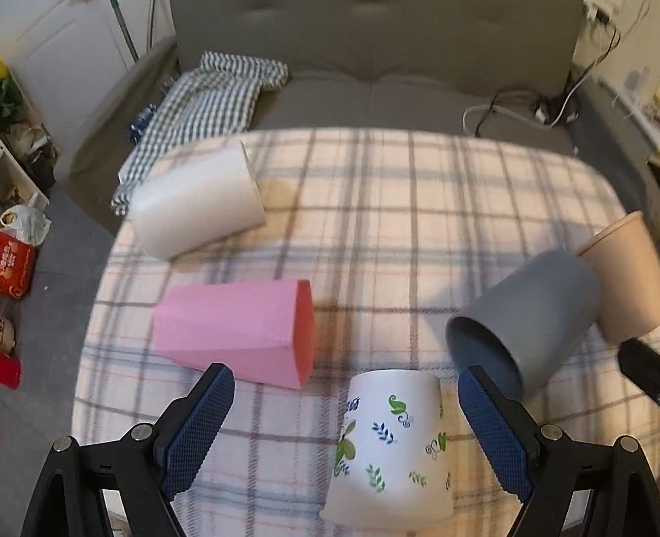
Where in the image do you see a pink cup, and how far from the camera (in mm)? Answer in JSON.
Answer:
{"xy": [235, 331], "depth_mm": 159}

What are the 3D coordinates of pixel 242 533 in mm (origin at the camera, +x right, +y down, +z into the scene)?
(-61, 173, 146)

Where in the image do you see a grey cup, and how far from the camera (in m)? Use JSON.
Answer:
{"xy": [524, 321], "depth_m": 0.140}

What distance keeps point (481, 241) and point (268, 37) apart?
0.796 meters

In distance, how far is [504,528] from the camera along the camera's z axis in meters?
0.133

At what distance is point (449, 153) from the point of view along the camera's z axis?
29.9cm

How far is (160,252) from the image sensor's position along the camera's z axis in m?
0.226

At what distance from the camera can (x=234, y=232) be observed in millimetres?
260

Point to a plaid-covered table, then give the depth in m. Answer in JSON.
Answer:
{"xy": [382, 219], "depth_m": 0.260}

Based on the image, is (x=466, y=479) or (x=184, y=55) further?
(x=184, y=55)

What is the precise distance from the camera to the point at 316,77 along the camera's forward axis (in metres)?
0.754

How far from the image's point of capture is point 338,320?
0.218m

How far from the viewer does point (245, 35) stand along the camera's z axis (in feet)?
2.168

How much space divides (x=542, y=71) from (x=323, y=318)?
0.911 meters

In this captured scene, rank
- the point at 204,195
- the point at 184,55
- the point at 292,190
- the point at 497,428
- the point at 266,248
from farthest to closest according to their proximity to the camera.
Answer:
the point at 184,55, the point at 292,190, the point at 266,248, the point at 204,195, the point at 497,428

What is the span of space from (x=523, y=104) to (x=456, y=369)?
86.3 centimetres

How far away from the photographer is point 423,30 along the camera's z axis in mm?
599

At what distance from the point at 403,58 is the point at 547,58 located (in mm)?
416

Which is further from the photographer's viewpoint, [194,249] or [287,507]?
[194,249]

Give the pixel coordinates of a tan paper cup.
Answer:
(630, 275)

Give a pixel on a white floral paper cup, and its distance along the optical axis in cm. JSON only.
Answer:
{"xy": [392, 448], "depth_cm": 12.3}

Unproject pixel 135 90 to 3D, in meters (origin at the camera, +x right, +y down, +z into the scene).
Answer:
(-0.536, -0.490, 0.630)
